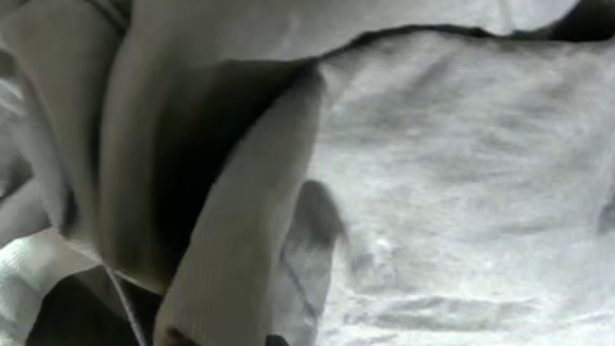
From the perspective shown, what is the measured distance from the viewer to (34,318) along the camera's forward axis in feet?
0.662

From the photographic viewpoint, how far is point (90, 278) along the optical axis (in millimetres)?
202

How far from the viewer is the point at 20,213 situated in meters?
0.180

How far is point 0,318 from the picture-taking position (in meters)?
0.195

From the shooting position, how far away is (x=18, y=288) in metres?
0.194

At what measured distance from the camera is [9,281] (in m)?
0.190
